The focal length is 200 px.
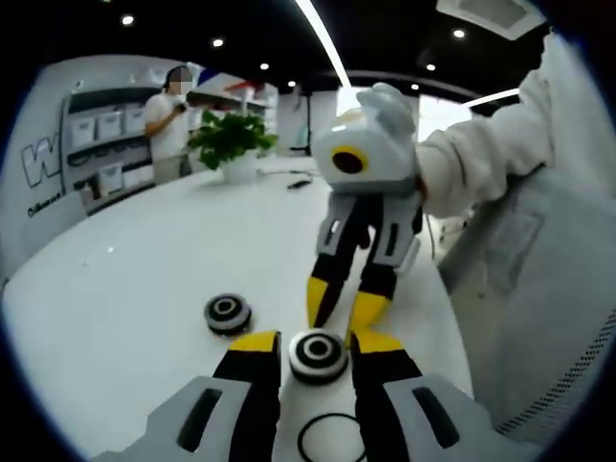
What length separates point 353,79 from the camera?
399.1cm

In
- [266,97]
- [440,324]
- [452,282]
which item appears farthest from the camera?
[266,97]

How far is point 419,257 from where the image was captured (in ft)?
0.888

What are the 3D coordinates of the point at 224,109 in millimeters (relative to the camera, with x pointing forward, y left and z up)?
(2776, 1515, 2178)

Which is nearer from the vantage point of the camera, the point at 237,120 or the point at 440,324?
the point at 440,324

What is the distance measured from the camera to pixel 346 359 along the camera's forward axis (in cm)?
12.6

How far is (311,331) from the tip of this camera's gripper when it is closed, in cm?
3.0

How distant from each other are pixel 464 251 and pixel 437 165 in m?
0.124

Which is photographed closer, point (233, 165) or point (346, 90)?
point (233, 165)

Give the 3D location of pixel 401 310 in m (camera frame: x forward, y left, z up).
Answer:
(0.182, -0.089, -0.074)

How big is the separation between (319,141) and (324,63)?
4.865m

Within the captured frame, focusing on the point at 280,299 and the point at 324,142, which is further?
the point at 280,299

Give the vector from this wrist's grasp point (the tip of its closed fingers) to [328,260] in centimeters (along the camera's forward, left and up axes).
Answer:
(5.6, -1.0, 3.8)

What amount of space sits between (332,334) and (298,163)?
1297mm

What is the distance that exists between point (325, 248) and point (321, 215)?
0.247 meters

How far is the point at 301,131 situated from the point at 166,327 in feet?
7.270

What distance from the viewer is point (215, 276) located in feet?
0.740

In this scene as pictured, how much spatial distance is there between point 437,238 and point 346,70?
4065mm

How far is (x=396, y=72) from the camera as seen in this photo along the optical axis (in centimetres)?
310.0

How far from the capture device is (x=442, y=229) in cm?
217.6

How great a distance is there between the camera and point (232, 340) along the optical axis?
0.488ft

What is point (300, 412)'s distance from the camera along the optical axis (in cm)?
9.7

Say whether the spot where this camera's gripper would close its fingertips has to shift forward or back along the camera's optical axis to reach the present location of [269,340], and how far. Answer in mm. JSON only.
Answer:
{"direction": "back", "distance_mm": 21}

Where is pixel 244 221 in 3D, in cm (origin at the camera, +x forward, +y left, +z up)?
(38.3, 13.3, 2.8)

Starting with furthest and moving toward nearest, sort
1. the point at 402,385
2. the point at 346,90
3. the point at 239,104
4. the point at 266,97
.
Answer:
1. the point at 346,90
2. the point at 266,97
3. the point at 239,104
4. the point at 402,385

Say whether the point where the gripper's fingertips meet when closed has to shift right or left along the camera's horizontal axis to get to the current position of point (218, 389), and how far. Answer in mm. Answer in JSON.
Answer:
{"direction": "left", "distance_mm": 38}

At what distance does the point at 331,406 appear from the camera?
0.101 metres
